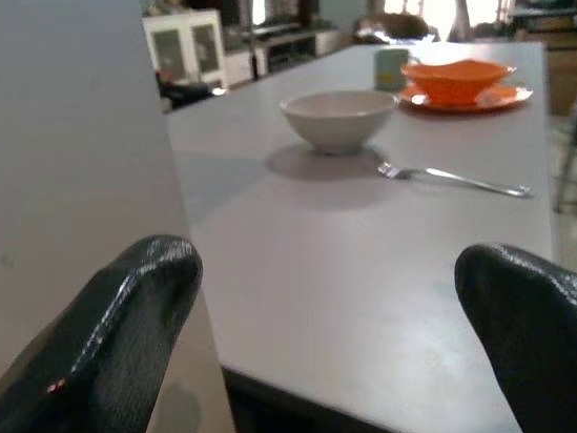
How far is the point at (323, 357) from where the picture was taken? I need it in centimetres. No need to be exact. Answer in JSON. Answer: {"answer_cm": 25}
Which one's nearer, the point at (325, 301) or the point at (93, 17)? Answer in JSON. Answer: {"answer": "point at (93, 17)"}
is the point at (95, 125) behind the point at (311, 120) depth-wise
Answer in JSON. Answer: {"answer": false}
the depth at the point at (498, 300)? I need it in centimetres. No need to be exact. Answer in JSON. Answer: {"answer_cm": 9}
